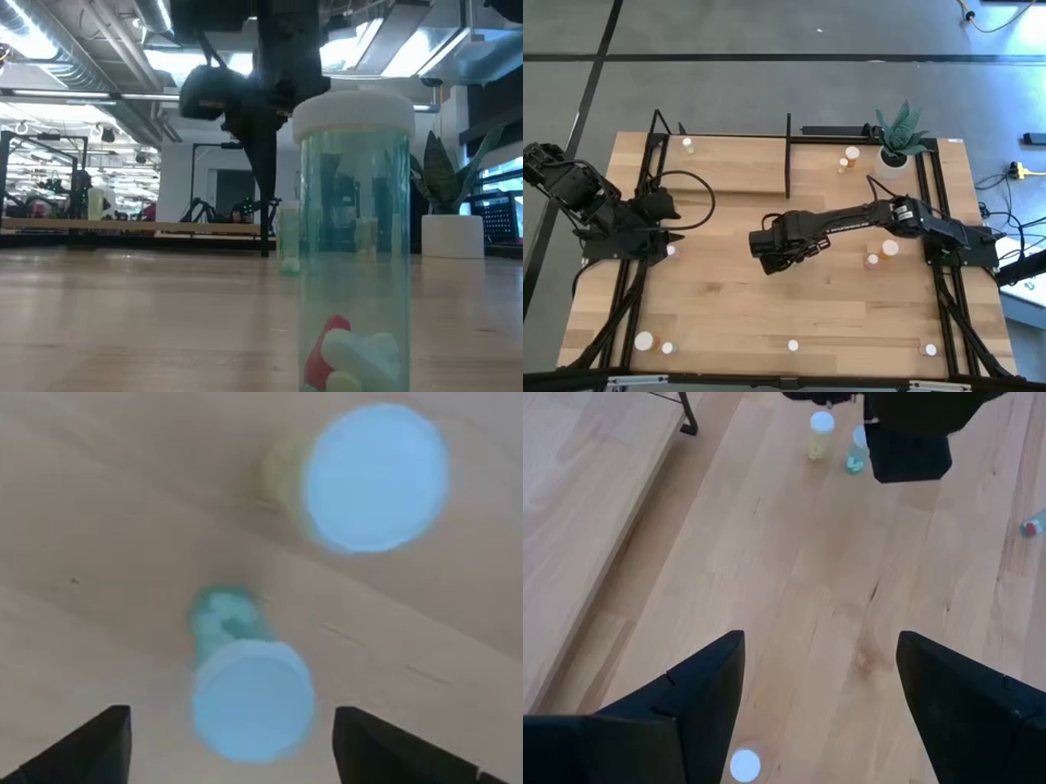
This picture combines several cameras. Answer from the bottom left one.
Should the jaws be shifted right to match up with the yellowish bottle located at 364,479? yes
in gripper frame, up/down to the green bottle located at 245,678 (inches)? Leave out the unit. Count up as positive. 0.5
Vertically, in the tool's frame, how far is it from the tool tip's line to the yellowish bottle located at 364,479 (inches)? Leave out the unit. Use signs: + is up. 2.0
